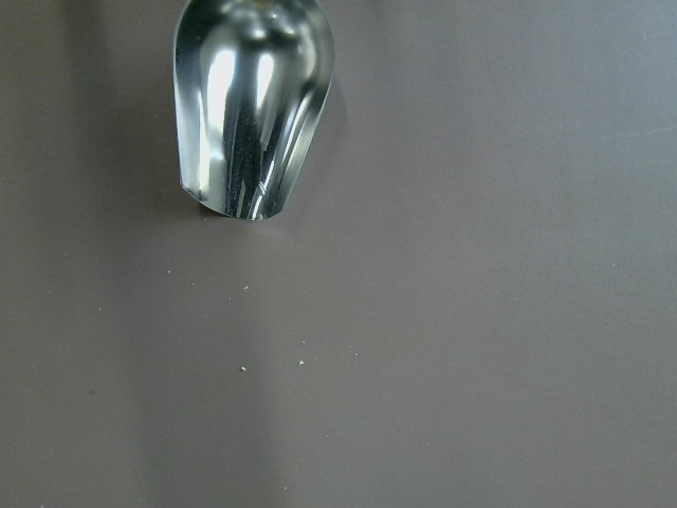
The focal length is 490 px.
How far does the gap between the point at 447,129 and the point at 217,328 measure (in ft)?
0.677

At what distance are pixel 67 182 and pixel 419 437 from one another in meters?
0.297

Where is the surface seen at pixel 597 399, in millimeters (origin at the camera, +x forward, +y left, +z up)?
(332, -175, -100)

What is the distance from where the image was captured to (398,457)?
33.4 cm

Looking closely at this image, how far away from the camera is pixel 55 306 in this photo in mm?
335

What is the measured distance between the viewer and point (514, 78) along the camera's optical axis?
328 mm

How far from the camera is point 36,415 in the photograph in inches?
13.24

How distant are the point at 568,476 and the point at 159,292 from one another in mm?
306

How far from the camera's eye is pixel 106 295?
0.334 metres

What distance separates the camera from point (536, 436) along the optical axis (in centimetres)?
33.3

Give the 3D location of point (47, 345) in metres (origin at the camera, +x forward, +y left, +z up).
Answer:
(0.335, 0.201, -0.064)

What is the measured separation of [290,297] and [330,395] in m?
0.072

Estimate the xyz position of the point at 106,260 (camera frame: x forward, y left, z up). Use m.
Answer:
(0.334, 0.159, -0.006)

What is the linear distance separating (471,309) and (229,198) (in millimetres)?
178

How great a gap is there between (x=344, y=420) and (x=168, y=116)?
0.239 meters

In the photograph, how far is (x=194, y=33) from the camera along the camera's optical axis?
293 millimetres

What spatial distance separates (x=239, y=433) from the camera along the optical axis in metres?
0.335

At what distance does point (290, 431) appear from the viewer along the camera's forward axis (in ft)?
1.099
